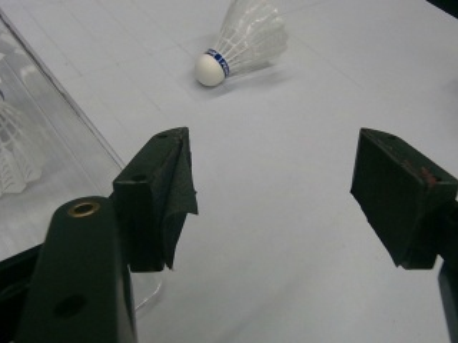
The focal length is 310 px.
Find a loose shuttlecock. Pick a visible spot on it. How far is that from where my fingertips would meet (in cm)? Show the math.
Where the fingertips would meet: at (271, 158), depth: about 10.8 cm
Loose shuttlecock: at (245, 40), depth: about 24.9 cm
Ahead = object depth - fingertip depth = 24.9 - 10.8 = 14.1 cm
Right of the fingertips: about -1.5 cm
Down from the fingertips: about -10.1 cm
Distance = sqrt(ahead^2 + right^2 + down^2) = sqrt(14.1^2 + (-1.5)^2 + (-10.1)^2) = 17.4 cm
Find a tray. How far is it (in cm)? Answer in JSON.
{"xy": [62, 129], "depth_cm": 20.7}
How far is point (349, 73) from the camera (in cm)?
31.6
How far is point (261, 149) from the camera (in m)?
0.233
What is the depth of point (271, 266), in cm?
18.2
